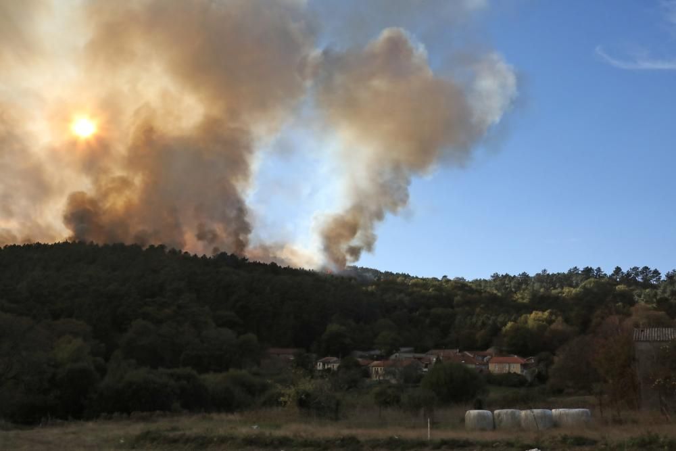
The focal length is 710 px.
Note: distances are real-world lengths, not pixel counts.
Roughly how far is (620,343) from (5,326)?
138 feet

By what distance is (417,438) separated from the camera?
26.6 m

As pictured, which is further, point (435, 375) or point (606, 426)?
point (435, 375)

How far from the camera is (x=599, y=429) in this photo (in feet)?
93.6

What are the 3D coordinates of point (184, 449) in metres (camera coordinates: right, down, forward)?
(-5.76, 8.42, 26.62)

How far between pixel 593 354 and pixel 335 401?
20771mm

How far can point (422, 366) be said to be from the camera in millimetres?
78625

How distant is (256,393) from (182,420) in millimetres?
18261

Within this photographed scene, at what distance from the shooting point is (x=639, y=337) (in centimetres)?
4331

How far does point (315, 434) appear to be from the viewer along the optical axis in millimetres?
27734

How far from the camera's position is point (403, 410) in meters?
42.9

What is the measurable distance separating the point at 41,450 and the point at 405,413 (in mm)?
21448

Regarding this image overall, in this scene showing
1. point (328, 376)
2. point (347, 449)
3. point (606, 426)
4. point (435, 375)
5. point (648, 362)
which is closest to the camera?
point (347, 449)

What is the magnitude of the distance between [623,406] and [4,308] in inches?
2626

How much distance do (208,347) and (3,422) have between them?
122ft

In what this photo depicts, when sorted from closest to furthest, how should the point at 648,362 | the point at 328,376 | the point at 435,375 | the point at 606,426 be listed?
the point at 606,426
the point at 648,362
the point at 435,375
the point at 328,376

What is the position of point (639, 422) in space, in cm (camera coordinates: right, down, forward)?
(1341, 876, 3150)

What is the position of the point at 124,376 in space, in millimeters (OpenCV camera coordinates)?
(-14910, 10552, 49281)

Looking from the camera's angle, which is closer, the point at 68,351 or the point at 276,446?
the point at 276,446

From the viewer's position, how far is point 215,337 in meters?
79.3

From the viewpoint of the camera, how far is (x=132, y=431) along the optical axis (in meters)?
32.0

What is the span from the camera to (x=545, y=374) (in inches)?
3012

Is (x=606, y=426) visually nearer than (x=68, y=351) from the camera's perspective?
Yes
